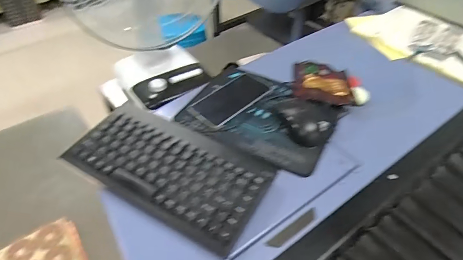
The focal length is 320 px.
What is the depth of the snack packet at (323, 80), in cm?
64.5
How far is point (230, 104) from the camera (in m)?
0.592
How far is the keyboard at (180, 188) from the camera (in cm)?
46.8
